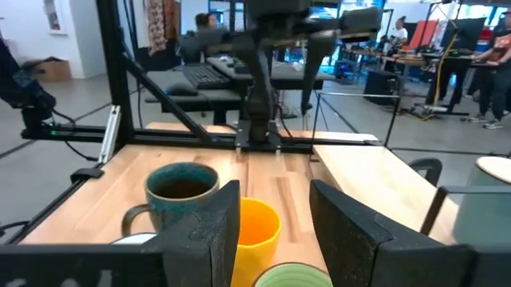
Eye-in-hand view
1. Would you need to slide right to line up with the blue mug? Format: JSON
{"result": false}
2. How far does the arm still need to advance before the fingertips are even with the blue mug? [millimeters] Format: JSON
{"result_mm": 260}
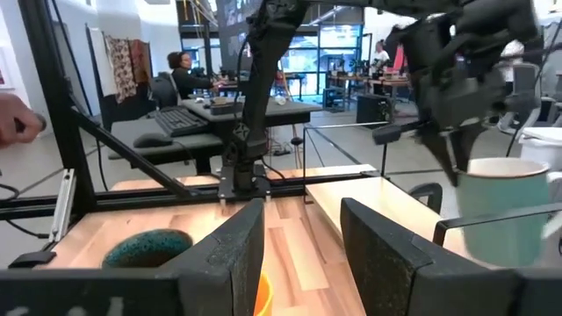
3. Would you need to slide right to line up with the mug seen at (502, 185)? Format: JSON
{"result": true}
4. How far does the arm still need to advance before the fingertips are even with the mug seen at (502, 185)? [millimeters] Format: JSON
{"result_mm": 193}
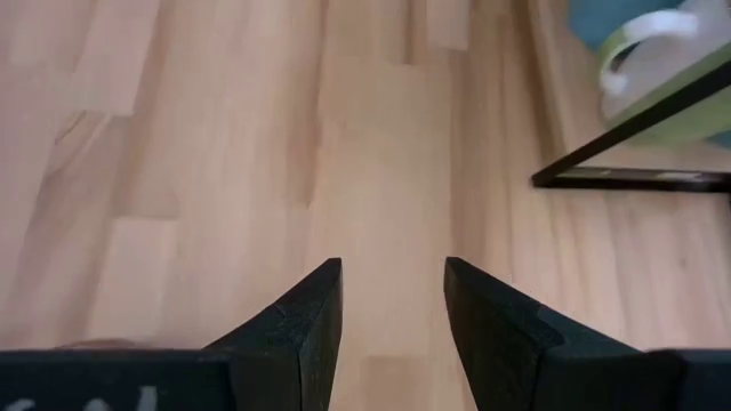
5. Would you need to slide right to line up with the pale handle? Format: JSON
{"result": true}
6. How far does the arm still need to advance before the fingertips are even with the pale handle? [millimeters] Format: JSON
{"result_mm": 139}
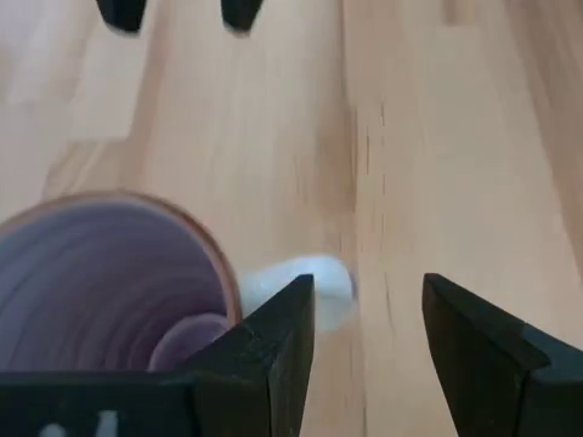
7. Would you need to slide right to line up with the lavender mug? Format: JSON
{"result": false}
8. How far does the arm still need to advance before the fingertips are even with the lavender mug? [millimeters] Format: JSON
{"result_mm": 21}
